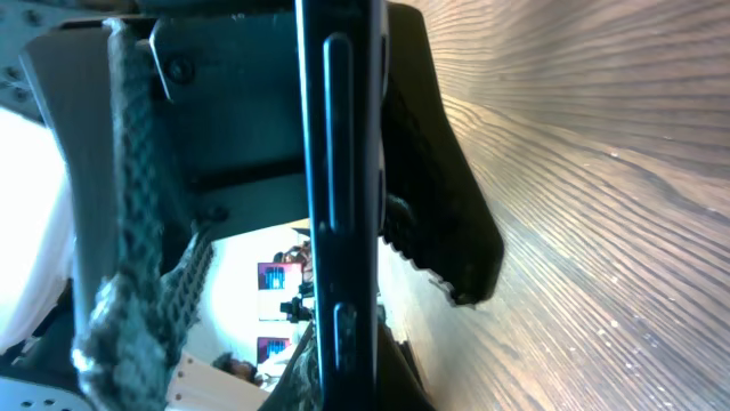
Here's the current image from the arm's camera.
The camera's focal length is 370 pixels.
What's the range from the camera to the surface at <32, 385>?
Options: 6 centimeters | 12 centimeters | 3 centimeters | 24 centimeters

24 centimeters

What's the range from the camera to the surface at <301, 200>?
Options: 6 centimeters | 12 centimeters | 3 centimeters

12 centimeters

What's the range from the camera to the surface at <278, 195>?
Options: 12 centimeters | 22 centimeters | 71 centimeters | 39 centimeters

12 centimeters

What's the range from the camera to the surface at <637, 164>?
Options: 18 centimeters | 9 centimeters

18 centimeters

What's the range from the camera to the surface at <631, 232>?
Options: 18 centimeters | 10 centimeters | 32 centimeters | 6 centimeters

18 centimeters

